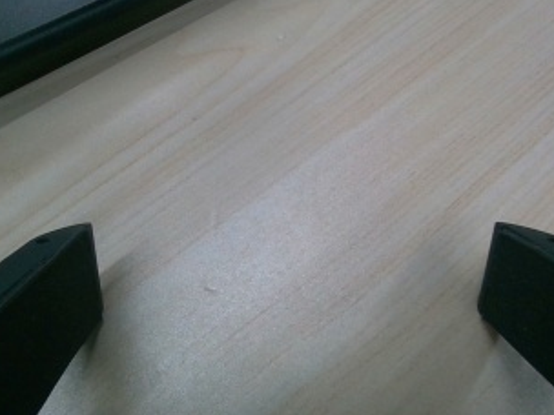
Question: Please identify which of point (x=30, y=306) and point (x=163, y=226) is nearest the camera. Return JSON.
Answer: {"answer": "point (x=30, y=306)"}

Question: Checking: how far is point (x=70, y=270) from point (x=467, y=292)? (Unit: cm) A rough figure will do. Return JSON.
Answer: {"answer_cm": 10}

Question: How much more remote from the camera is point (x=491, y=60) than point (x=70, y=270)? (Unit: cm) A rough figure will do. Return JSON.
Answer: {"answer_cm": 9}

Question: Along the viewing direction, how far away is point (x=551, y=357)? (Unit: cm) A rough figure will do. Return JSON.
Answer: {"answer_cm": 8}

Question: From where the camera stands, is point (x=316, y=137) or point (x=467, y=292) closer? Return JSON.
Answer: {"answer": "point (x=467, y=292)"}

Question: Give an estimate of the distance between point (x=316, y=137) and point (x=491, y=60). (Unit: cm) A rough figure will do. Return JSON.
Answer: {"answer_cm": 8}

